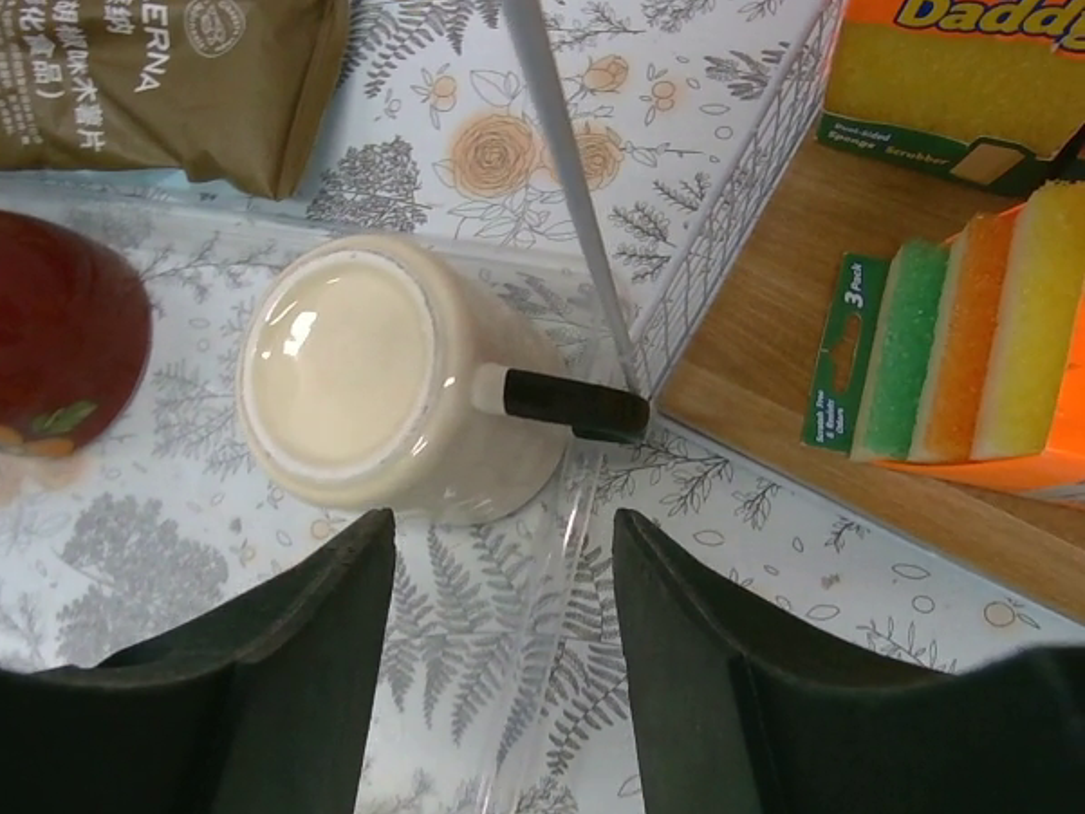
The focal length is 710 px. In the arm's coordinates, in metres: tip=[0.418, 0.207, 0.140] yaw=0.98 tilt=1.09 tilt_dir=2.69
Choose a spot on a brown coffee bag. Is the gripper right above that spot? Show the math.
Brown coffee bag: pixel (208, 85)
Going straight down, the gripper lands at: (594, 550)
Offset right in the picture ≈ -0.153 m
Offset up in the picture ≈ 0.195 m
Picture right, in the arm's axes = (cos(yaw), sin(yaw)) = (cos(0.98), sin(0.98)) = (0.557, 0.830)
Picture up, in the arm's axes = (-sin(yaw), cos(yaw)) = (-0.830, 0.557)
Move = offset right × picture right + offset up × picture up = -0.153 × (0.557, 0.830) + 0.195 × (-0.830, 0.557) = (-0.247, -0.018) m
New position = tip + move = (0.418, 0.207) + (-0.247, -0.018) = (0.171, 0.189) m
Length of the move = √((-0.247)² + (-0.018)²) = 0.248 m
Lined up (within 0.02 m)? 0.248 ≥ 0.02, so no
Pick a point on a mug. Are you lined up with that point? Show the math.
Mug: pixel (405, 392)
Going straight down, the gripper lands at: (594, 550)
Offset right in the picture ≈ -0.038 m
Offset up in the picture ≈ 0.040 m
Picture right, in the arm's axes = (cos(yaw), sin(yaw)) = (cos(0.98), sin(0.98)) = (0.557, 0.830)
Picture up, in the arm's axes = (-sin(yaw), cos(yaw)) = (-0.830, 0.557)
Move = offset right × picture right + offset up × picture up = -0.038 × (0.557, 0.830) + 0.040 × (-0.830, 0.557) = (-0.054, -0.009) m
New position = tip + move = (0.418, 0.207) + (-0.054, -0.009) = (0.364, 0.198) m
Length of the move = √((-0.054)² + (-0.009)²) = 0.055 m
Lined up (within 0.02 m)? 0.055 ≥ 0.02, so no
